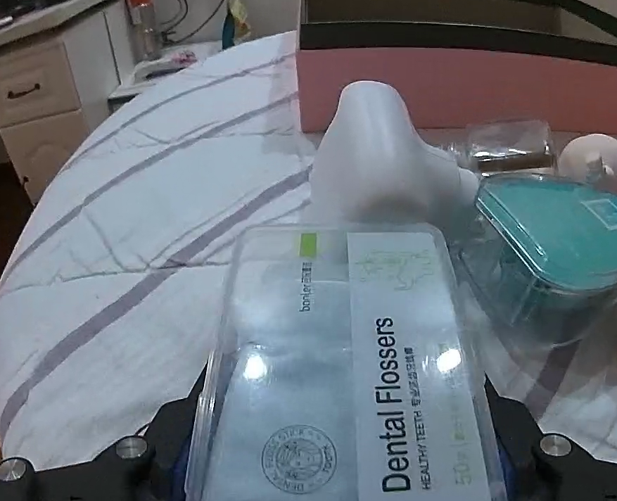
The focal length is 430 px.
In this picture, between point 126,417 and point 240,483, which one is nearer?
point 240,483

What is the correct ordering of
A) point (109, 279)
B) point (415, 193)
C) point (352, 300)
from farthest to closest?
point (109, 279) → point (415, 193) → point (352, 300)

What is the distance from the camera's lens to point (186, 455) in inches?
3.05

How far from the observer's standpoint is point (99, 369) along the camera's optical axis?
0.389ft

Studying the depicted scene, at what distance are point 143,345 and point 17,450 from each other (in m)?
0.054

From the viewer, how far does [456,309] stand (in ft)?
0.313

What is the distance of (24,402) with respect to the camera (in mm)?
109

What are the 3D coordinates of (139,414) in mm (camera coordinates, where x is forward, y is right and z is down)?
(108, -47, 45)

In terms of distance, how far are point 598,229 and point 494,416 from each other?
0.072 metres

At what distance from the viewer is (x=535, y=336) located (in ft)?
0.387

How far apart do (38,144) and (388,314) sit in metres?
1.180

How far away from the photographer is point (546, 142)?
15.7 centimetres

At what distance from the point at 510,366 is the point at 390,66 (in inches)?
6.13

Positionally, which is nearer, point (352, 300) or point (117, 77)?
point (352, 300)

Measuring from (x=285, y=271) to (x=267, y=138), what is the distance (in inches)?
5.07

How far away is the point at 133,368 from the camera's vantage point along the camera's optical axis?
11.9 centimetres

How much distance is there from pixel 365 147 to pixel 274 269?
4.6 centimetres

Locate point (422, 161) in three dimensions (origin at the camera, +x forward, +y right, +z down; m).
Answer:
(0.124, 0.034, -0.026)

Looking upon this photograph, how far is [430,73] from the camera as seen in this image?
0.204m

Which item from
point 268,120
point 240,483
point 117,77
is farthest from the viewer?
point 117,77

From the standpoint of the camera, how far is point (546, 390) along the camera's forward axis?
0.343ft

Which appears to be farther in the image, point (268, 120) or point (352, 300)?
point (268, 120)

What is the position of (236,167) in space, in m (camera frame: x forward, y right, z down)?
(0.196, -0.034, -0.038)
